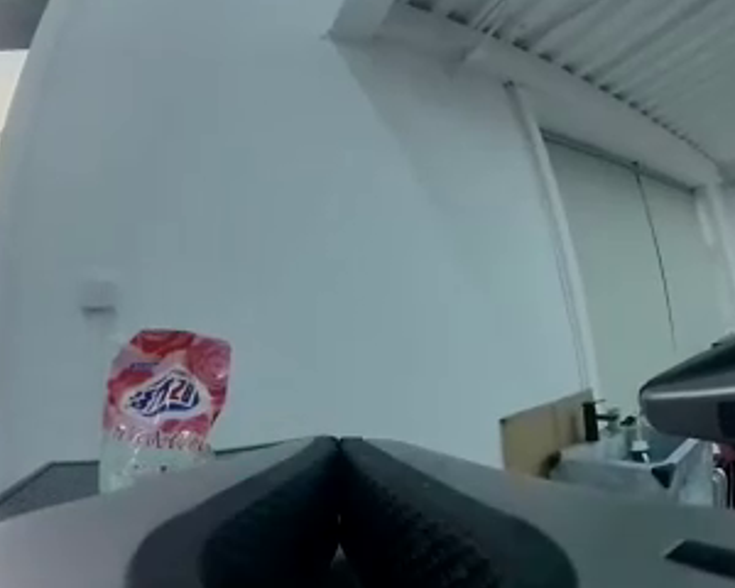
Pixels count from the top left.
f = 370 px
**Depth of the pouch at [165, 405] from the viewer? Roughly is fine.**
0.5 meters

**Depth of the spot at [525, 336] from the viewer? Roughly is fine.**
1.6 meters

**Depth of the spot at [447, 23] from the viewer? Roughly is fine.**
1.8 meters

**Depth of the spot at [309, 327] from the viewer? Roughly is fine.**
1.2 meters

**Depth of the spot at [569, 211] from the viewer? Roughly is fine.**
2.3 meters

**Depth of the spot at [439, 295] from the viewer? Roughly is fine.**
1.5 meters

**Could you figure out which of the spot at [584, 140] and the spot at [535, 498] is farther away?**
the spot at [584, 140]

